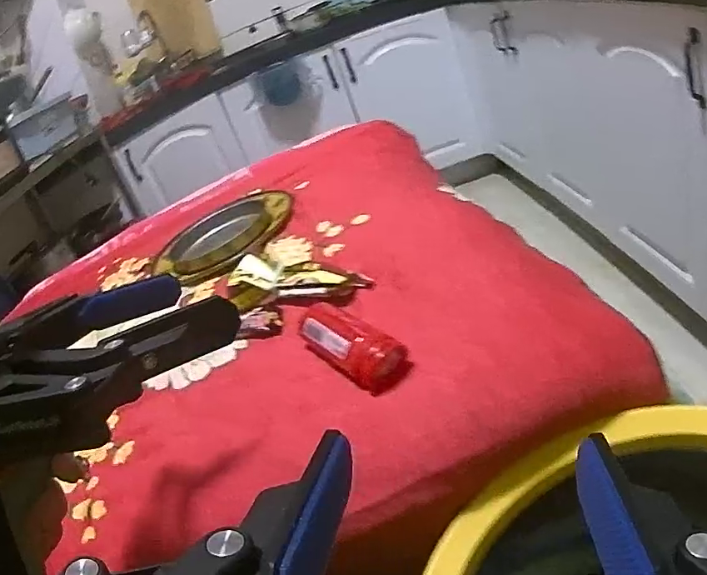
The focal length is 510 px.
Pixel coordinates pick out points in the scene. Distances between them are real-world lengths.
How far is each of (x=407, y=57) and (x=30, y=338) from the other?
166.6 cm

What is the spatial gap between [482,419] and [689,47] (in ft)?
2.13

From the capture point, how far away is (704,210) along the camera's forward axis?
69.7 cm

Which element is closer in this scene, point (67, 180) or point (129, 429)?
point (129, 429)

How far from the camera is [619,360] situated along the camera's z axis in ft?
0.90

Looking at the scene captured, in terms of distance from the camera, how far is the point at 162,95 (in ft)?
5.28

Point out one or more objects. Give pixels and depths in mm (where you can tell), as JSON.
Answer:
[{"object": "red tube", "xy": [351, 349], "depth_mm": 314}, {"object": "red-clothed table", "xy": [495, 320], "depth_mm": 317}, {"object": "gold-rimmed metal plate", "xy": [225, 227]}]

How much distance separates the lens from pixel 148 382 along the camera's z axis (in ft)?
1.37

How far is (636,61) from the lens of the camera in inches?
28.23

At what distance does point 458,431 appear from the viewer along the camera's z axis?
0.875 ft

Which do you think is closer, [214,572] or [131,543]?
[214,572]

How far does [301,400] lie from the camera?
0.33 meters

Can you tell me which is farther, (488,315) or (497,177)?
(497,177)

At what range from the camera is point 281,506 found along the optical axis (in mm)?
95

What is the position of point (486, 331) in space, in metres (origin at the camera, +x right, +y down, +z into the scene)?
(0.083, 0.027, 0.312)

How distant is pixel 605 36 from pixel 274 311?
0.79 meters

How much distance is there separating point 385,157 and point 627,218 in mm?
658

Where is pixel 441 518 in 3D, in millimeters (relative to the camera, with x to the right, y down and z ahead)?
(46, 132, 268)
